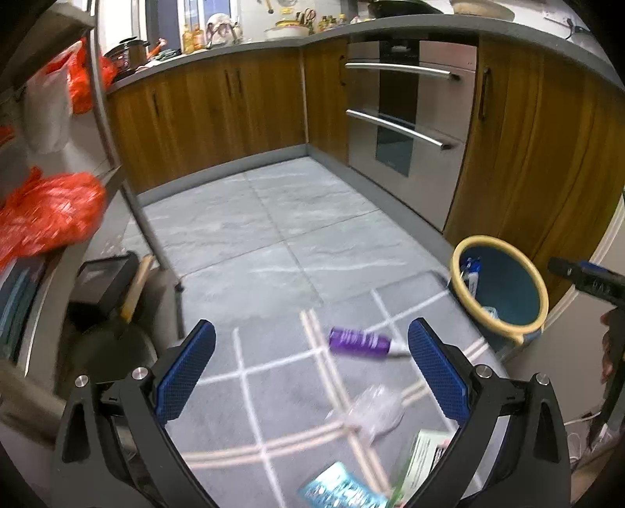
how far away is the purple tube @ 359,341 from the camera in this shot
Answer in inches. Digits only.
12.7

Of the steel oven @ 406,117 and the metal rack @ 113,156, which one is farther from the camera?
steel oven

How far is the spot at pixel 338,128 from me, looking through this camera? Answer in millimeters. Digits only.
1049

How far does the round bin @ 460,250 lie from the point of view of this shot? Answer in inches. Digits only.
17.0

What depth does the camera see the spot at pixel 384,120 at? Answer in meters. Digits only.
0.702

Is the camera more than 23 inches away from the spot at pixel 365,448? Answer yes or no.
No.

